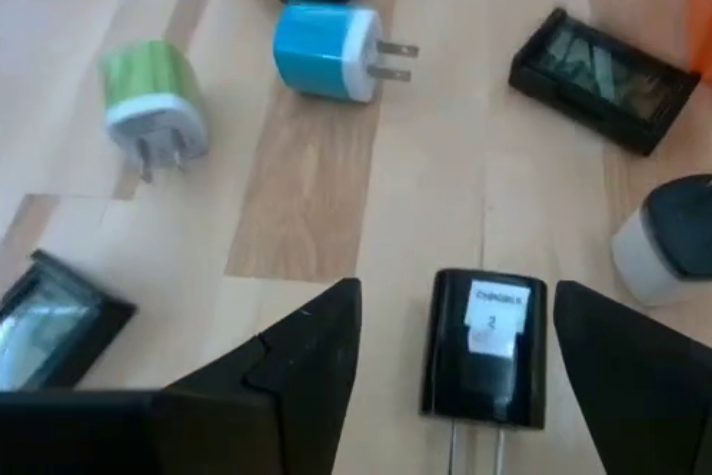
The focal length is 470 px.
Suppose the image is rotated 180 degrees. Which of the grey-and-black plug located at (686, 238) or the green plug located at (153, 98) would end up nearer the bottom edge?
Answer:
the green plug
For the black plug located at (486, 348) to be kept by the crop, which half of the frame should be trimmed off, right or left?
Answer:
left
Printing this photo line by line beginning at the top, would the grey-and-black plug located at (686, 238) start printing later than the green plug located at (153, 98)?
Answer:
yes
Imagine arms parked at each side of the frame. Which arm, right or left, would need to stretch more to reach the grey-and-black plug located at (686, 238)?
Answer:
left
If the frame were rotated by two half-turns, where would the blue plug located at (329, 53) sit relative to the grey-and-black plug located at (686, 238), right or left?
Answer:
left
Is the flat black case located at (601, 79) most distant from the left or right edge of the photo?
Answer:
left
